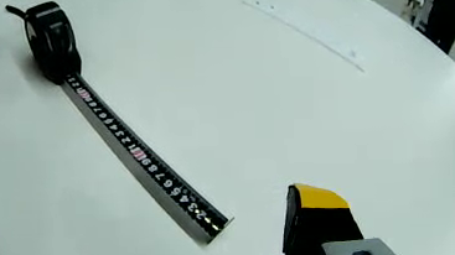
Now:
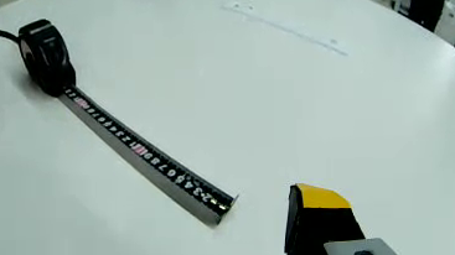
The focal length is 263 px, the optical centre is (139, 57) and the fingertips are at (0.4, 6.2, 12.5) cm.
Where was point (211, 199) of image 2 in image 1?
[205, 218]
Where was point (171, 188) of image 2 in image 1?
[166, 201]
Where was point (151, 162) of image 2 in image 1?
[149, 170]
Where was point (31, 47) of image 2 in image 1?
[36, 31]
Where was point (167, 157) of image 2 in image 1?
[166, 166]
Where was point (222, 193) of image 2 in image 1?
[217, 212]
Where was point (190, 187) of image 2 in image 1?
[185, 201]
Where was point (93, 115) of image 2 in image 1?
[94, 110]
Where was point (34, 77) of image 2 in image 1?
[37, 61]
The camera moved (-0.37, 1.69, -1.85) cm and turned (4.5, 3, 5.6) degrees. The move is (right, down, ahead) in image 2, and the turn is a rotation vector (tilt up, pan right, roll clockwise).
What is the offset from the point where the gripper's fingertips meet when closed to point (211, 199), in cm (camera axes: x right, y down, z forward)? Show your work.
In image 1: (205, 218)
Lens distortion: too large to triangulate
Depth ≈ 18.9 cm
Right of the camera ≈ 6.0 cm
Down from the camera ≈ 11.8 cm
Offset = (right, down, depth) - fingertips = (6.0, 11.8, 18.9) - (0.4, 6.2, 12.5) = (5.6, 5.6, 6.4) cm
Between the fingers? no
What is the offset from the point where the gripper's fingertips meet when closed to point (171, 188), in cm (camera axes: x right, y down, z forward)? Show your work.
In image 1: (166, 201)
Lens distortion: large, but it has little effect on this depth
Corrected for the turn = (166, 201) rotated by (-4.5, -3, -5.6) degrees = (169, 225)
Parallax in y = 225 - 188 = 37 px
Pixels from centre = 225 - 57 = 168 px
Depth = (focal length · move down - pixels from centre · move ahead) / parallax = (263 · 1.69 - 168 · (-1.85)) / 37 = (444.47 - (-310.8)) / 37 = 755.27 / 37 = 20.4 cm
Right of the camera ≈ 2.8 cm
Down from the camera ≈ 11.2 cm
Offset = (right, down, depth) - fingertips = (2.8, 11.2, 20.4) - (0.4, 6.2, 12.5) = (2.4, 5.0, 7.9) cm
Between the fingers? no
